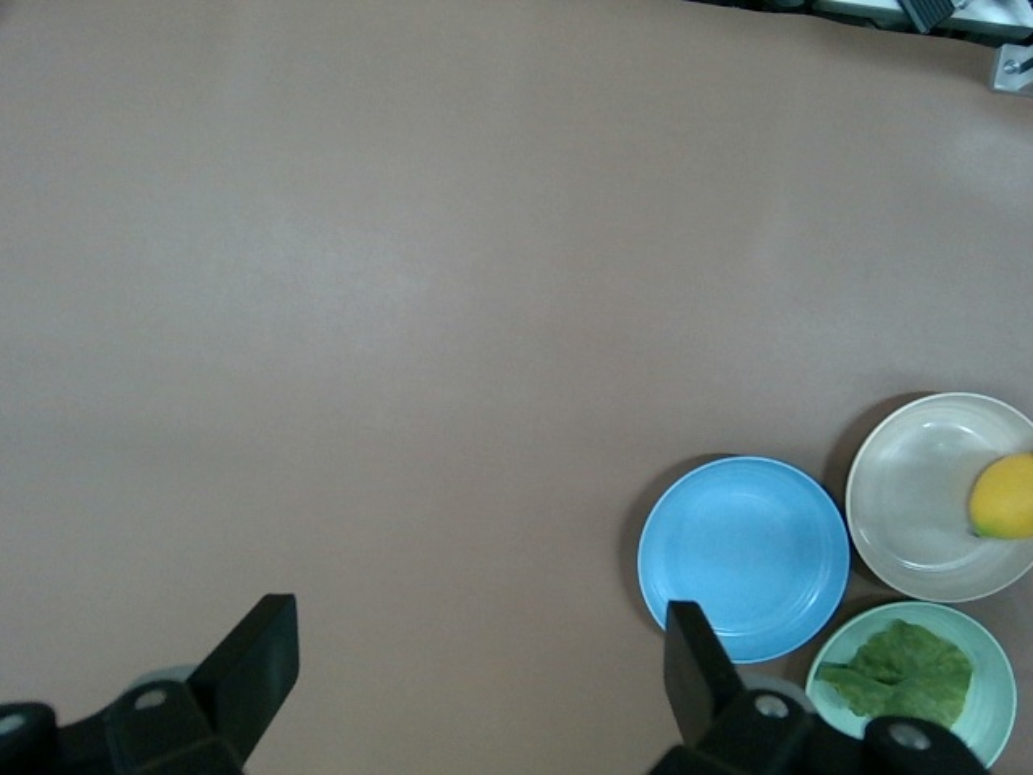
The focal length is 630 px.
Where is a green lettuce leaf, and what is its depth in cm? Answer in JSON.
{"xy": [912, 674], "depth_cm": 58.4}
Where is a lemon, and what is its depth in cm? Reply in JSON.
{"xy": [1003, 493], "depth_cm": 54.1}
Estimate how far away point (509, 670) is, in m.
0.61
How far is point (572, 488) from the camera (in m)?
0.60
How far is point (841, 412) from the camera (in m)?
0.59
